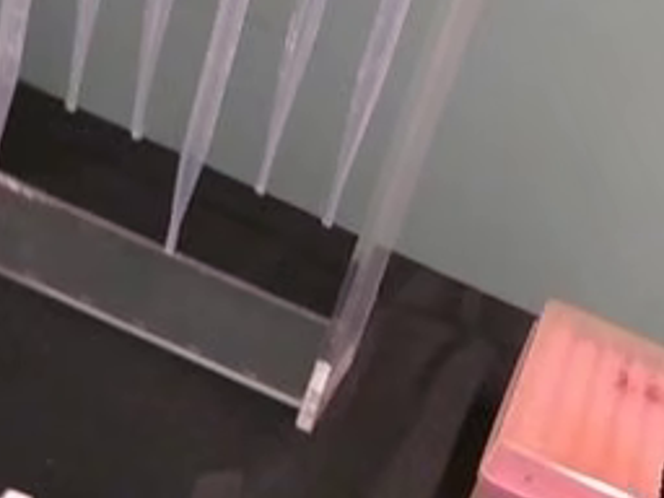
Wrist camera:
The photo places the spot at pixel [55, 172] at a depth of 41.3 centimetres.
The real-world distance between the spot at pixel [110, 213] and the spot at pixel [395, 460] is approximately 15.0 centimetres.
When the spot at pixel [110, 213] and the spot at pixel [45, 434] are compared by camera distance, the farther is the spot at pixel [110, 213].
The 3D distance between the spot at pixel [45, 434] and the spot at pixel [55, 172] comes to 14.1 centimetres.
The spot at pixel [395, 460] is at a depth of 32.9 centimetres.
Seen from the camera, the spot at pixel [367, 483] lies at a depth of 31.9 centimetres.
The distance from the camera to the spot at pixel [169, 258] comes out to 37.3 centimetres.
